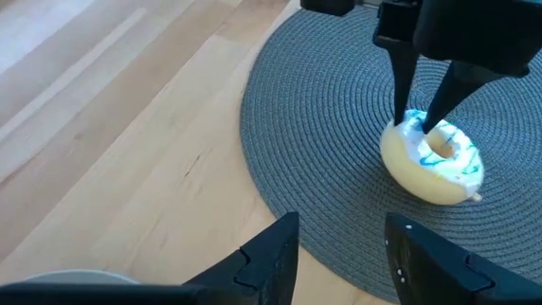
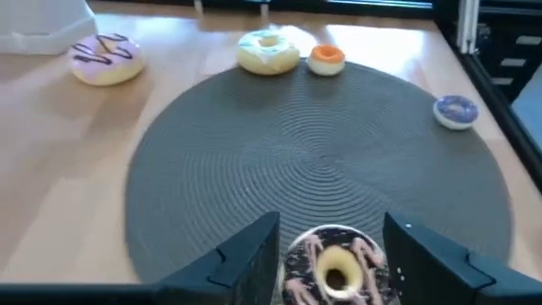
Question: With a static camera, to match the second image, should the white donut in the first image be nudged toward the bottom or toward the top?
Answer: toward the top

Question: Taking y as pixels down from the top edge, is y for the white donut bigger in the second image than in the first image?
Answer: no

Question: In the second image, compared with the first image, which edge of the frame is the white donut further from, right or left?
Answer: right

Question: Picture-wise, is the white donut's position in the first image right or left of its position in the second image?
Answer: right

